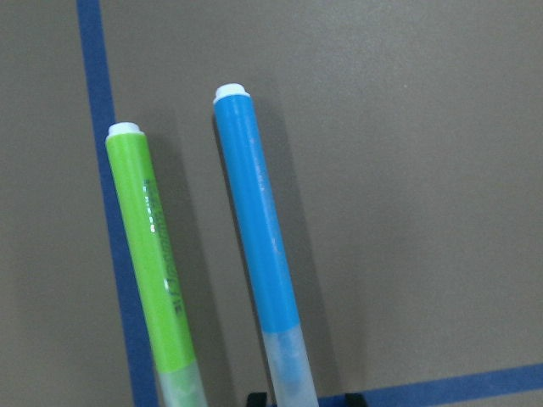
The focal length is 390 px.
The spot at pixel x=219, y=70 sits 168 mm from the camera.
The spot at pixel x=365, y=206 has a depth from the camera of 164 mm.
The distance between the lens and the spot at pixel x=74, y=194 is 166 mm.
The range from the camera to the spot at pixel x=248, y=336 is 161 mm.
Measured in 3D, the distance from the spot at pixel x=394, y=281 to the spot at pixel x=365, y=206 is 33 mm.
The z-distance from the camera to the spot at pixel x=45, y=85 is 169 mm.
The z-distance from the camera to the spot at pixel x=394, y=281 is 162 mm.
